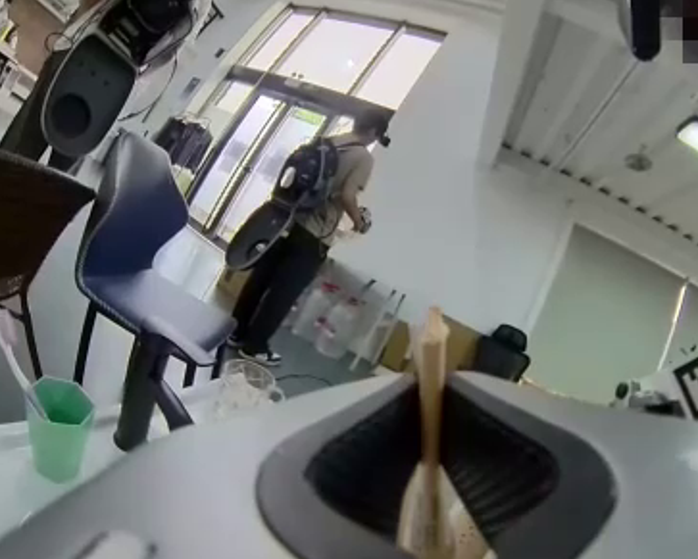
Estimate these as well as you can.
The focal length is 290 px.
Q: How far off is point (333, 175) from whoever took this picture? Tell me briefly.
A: 1.55 m.
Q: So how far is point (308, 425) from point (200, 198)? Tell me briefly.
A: About 4.62 m, straight-line.
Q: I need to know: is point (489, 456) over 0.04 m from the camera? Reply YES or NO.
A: YES.
